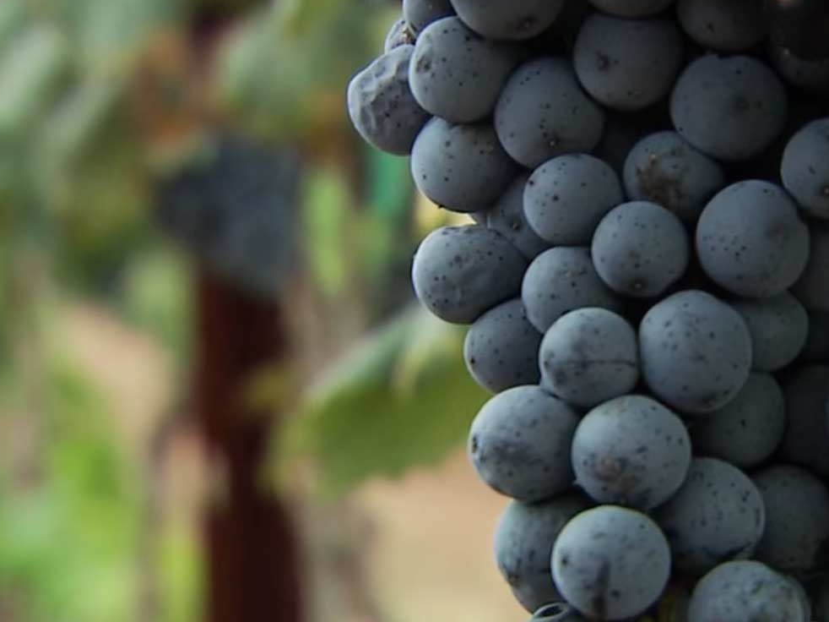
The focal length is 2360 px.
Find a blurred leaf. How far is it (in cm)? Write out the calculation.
Pixel: (389, 405)
Edge pixels: (314, 463), (463, 340)
Apparent size = √((463 − 314)² + (463 − 340)²) = 193 px
Physical size ≈ 3.9 cm
Depth = focal length × physical size / apparent size = 2360 × 3.9 / 193 = 47.7 cm
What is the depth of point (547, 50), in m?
0.255
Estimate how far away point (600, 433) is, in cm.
23.2
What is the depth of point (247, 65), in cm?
60.7
